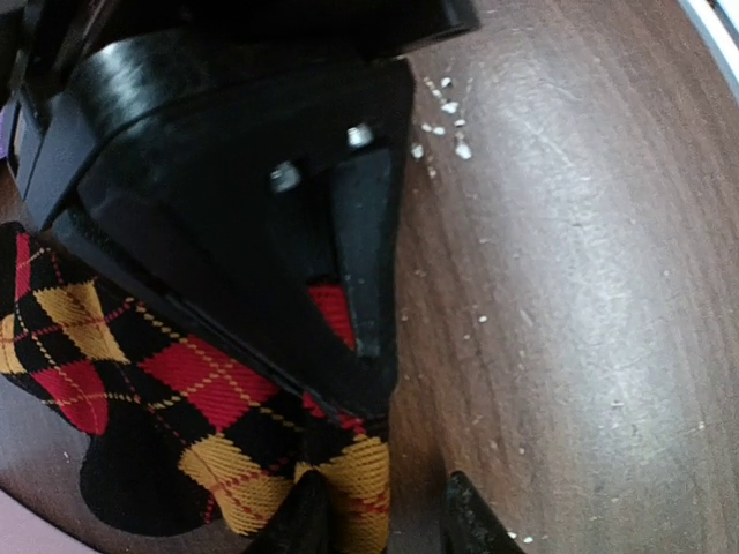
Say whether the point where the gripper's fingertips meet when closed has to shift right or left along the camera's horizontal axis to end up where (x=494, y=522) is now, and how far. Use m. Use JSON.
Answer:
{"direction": "right", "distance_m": 0.022}

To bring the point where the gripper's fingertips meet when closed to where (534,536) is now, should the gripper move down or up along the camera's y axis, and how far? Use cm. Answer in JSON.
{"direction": "down", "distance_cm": 2.3}

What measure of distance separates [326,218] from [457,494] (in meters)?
0.07

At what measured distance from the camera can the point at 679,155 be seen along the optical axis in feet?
0.29

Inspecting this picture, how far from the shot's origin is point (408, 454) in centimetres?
10.5

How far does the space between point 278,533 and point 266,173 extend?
0.211ft

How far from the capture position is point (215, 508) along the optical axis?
115 millimetres

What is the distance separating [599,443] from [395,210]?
87mm

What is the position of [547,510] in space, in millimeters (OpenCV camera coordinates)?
(50, 66, 96)

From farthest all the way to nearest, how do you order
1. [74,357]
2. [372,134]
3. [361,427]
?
1. [74,357]
2. [361,427]
3. [372,134]

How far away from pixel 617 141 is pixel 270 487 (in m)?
0.14

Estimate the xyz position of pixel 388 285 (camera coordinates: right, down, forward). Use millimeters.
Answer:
(2, -1, 86)

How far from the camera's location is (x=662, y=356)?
3.58 inches

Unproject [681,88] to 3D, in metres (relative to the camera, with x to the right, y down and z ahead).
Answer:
(0.099, -0.066, 0.089)

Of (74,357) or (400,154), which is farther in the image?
(74,357)

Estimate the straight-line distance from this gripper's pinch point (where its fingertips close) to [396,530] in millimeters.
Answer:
25

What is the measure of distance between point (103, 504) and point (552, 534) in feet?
0.49

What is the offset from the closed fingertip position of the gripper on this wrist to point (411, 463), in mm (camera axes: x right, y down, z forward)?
(8, -2, 12)

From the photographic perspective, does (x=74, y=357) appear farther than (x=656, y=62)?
Yes

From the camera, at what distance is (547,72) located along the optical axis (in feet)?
0.32

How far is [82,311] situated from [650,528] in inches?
8.34

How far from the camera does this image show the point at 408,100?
0.07 meters

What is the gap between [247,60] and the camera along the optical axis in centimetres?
3.6

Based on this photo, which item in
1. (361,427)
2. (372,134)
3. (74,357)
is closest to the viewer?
(372,134)

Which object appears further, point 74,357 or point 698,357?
point 74,357

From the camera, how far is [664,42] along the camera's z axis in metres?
0.09

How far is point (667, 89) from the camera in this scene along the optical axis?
9.0 centimetres
